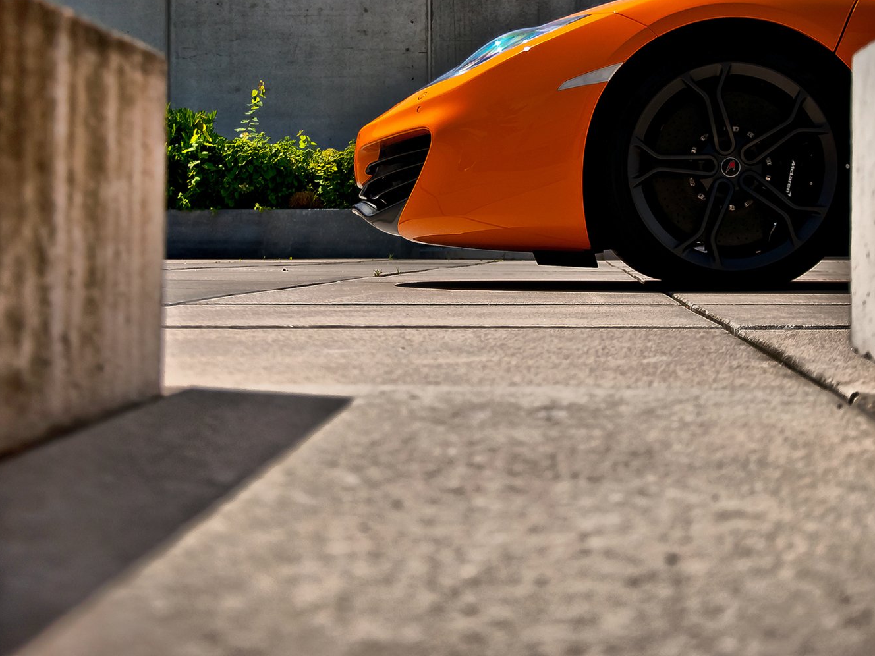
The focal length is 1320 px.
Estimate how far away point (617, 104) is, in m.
3.169
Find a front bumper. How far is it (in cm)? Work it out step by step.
Pixel: (498, 144)
Endpoints: (385, 230), (648, 31)
Size in the image = sqrt((648 - 385)^2 + (230 - 31)^2) = 330 px
True size ≈ 78.9 cm
Distance from the camera = focal length * true size / size in the image = 1320 * 78.9 / 330 = 315.6 cm
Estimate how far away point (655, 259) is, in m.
3.171
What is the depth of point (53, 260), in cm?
164.5
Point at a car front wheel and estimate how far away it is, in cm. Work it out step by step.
Pixel: (727, 170)
Endpoints: (608, 228), (846, 111)
Size in the image = sqrt((846 - 608)^2 + (228 - 111)^2) = 265 px
True size ≈ 63.4 cm
Distance from the camera = focal length * true size / size in the image = 1320 * 63.4 / 265 = 315.8 cm
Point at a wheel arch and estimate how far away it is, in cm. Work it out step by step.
Pixel: (687, 43)
Endpoints: (586, 157), (785, 26)
Size in the image = sqrt((785 - 586)^2 + (157 - 26)^2) = 238 px
True size ≈ 57.2 cm
Distance from the camera = focal length * true size / size in the image = 1320 * 57.2 / 238 = 317.2 cm
